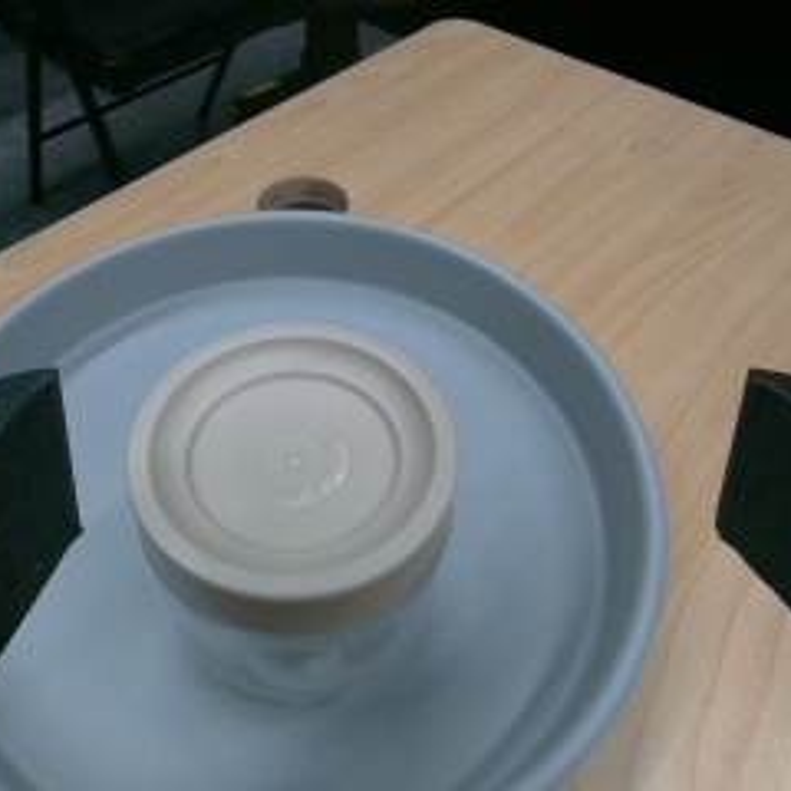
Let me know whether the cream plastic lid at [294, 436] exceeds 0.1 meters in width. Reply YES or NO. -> NO
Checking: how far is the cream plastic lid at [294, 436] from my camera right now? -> About 0.176 meters
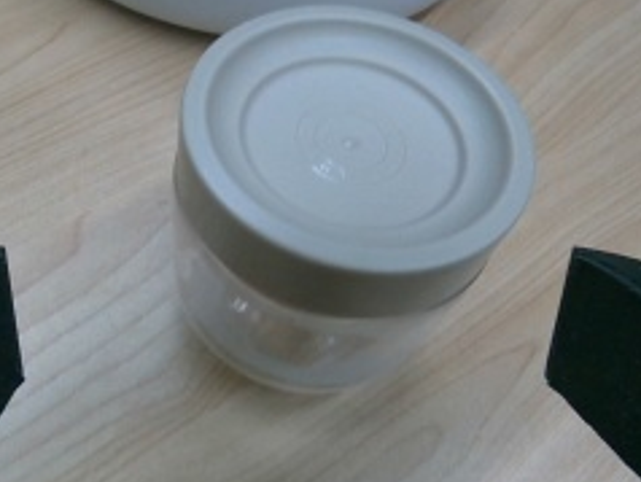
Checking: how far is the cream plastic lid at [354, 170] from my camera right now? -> About 0.129 meters
